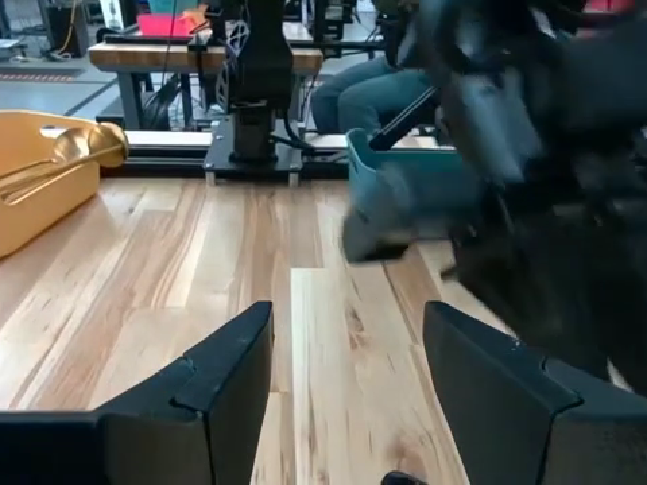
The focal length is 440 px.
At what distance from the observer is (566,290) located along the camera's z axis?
16.9 cm

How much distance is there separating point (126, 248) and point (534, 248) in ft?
1.249

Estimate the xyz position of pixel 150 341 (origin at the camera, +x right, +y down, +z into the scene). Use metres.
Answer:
(-0.131, 0.075, 0.325)

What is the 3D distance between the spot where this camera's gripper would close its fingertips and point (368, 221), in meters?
0.059

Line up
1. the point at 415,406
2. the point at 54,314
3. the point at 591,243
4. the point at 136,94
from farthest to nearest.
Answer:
the point at 136,94
the point at 54,314
the point at 415,406
the point at 591,243

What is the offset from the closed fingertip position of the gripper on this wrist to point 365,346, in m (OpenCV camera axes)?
(0.024, 0.060, 0.223)

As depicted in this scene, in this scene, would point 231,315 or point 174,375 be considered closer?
point 174,375

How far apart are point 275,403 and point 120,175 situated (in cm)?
41.3

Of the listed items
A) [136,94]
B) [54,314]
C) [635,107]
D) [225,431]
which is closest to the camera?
[225,431]

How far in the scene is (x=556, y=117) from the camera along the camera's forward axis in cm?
16.8

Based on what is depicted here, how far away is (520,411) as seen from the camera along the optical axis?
0.220 feet

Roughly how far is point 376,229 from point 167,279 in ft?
0.929

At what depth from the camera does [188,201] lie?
51.8 cm

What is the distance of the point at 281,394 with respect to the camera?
292mm

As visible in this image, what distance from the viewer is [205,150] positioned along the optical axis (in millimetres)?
615

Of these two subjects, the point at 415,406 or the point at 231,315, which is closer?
the point at 415,406

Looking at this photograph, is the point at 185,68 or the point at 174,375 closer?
the point at 174,375

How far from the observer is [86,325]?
335mm

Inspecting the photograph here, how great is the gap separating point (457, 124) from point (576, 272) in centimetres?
7.7

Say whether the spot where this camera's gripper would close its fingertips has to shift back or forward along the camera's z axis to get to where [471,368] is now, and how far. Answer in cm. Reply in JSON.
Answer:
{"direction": "back", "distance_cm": 2.7}

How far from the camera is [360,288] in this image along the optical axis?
392mm

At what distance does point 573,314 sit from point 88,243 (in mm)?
425

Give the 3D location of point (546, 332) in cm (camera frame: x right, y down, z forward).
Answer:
(8.6, 3.5, 16.9)

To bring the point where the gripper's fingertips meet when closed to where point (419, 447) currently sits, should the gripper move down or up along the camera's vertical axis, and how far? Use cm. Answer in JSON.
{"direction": "down", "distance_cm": 10.5}

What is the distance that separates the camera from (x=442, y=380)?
0.094 metres

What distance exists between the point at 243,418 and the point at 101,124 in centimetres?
52.2

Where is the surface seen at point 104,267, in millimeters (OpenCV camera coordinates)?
(-204, 23, 400)
